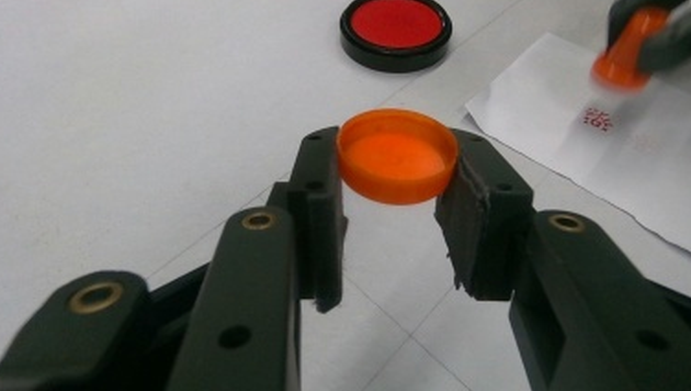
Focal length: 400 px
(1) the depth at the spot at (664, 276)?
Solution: 6.3 inches
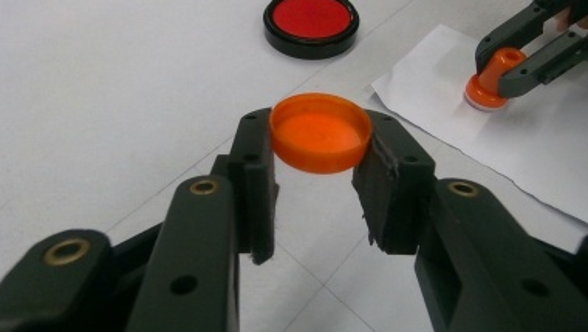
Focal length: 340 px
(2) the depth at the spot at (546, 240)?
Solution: 6.5 inches
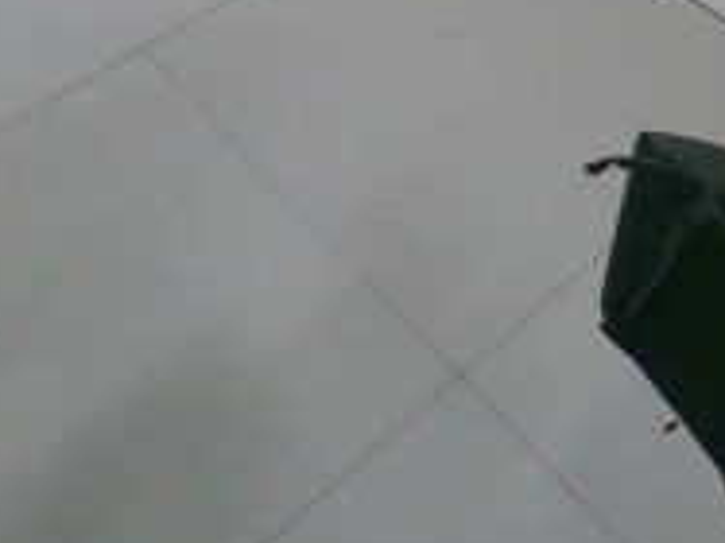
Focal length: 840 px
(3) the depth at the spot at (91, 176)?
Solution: 6.1 inches
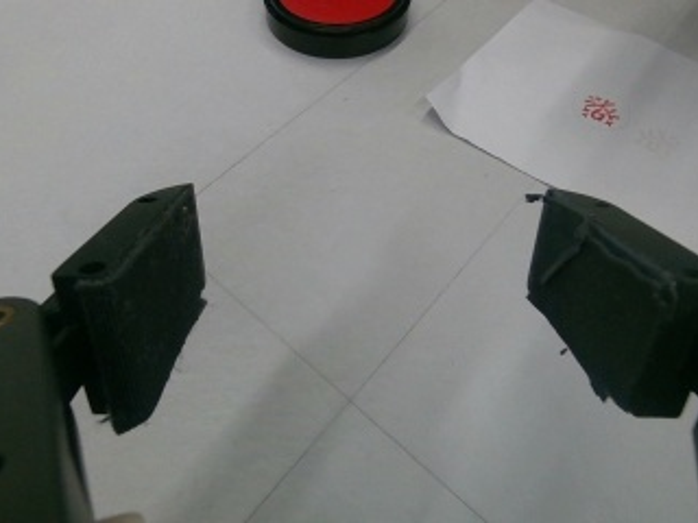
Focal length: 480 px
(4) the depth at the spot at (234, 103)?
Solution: 7.8 inches
